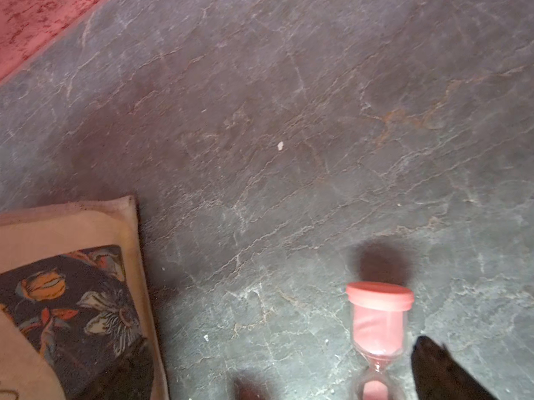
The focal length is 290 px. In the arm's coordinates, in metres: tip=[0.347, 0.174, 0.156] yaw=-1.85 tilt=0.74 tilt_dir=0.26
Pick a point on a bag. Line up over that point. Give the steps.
Bag: pixel (69, 302)
Going straight down, the gripper lands at: (350, 301)
Error right in the image ≈ -0.202 m
Error up in the image ≈ -0.008 m
Image right, in the arm's axes = (cos(yaw), sin(yaw)) = (cos(-1.85), sin(-1.85)) = (-0.276, -0.961)
Image up, in the arm's axes = (-sin(yaw), cos(yaw)) = (0.961, -0.276)
Move = error right × image right + error up × image up = -0.202 × (-0.276, -0.961) + (-0.008) × (0.961, -0.276) = (0.048, 0.196) m
Goal = tip + move = (0.347, 0.174) + (0.048, 0.196) = (0.395, 0.370) m
Length of the move = √(0.048² + 0.196²) = 0.202 m
Lined up before the move (within 0.02 m)? 0.202 ≥ 0.02, so no
